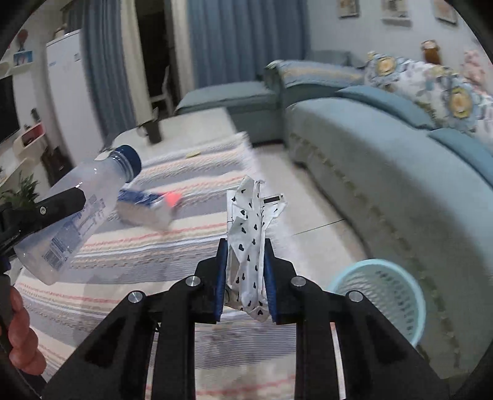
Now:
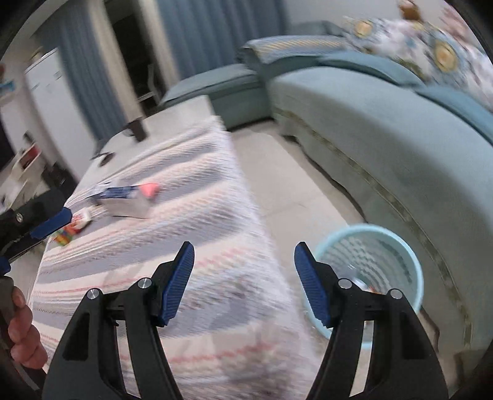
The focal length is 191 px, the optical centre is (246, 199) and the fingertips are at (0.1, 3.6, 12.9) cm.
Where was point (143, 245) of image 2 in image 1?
[162, 261]
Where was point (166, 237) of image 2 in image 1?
[188, 256]
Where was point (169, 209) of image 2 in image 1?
[191, 226]
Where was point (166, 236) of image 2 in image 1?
[188, 256]
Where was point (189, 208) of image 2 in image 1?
[214, 228]
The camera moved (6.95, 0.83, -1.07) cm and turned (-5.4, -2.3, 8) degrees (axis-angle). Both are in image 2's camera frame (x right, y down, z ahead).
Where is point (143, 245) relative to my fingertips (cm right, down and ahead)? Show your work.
In image 1: (162, 261)
Lens distortion: too large to triangulate
Estimated depth ~ 28.6 cm
Right of the camera ~ -17.6 cm
Down from the camera ~ 7.8 cm
Offset = (right, down, depth) - fingertips = (-17.6, 7.8, 28.6) - (0.1, 3.6, 12.9) = (-17.7, 4.2, 15.7) cm
Is that point where the fingertips would close? no
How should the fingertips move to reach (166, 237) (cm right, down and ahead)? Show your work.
In image 1: (188, 256)
Lens distortion: too large to triangulate
Estimated depth ~ 28.8 cm
Right of the camera ~ -13.1 cm
Down from the camera ~ 6.1 cm
Offset = (right, down, depth) - fingertips = (-13.1, 6.1, 28.8) - (0.1, 3.6, 12.9) = (-13.2, 2.5, 15.9) cm
Is that point where the fingertips would close? no
